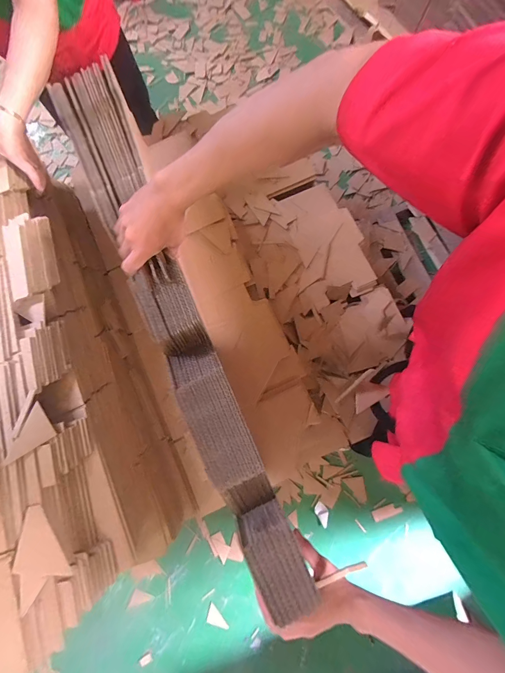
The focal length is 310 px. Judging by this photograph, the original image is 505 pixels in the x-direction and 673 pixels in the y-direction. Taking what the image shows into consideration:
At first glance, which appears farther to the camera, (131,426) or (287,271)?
(287,271)

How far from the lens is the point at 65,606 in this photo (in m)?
0.514

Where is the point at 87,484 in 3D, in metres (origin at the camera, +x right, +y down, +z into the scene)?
(-0.302, 0.271, 0.560)

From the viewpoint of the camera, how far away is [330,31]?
1819 mm

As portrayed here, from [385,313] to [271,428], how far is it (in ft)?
1.574

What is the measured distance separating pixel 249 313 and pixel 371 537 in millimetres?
1216

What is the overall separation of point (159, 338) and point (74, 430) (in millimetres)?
278

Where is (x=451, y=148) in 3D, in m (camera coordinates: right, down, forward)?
(0.125, -0.118, 0.192)

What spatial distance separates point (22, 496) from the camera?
1.696ft

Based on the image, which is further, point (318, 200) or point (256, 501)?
point (318, 200)

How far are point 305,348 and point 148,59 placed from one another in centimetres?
209.9

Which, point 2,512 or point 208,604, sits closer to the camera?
point 2,512

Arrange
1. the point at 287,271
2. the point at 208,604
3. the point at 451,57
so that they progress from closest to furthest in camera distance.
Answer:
the point at 451,57
the point at 287,271
the point at 208,604

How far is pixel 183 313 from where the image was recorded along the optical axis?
456 mm

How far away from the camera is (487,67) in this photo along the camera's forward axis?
0.173 metres

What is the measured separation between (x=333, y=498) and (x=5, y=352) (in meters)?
1.319

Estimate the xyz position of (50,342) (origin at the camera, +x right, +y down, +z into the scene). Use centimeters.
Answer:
(-38.1, 1.1, 57.7)

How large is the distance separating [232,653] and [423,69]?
1.867 meters

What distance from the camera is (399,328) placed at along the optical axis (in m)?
0.911

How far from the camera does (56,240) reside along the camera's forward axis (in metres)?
0.733

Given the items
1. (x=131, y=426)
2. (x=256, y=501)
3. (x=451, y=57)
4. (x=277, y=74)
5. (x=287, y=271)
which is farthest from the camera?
(x=277, y=74)

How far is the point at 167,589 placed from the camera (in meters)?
1.349

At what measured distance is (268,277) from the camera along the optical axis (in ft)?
3.001
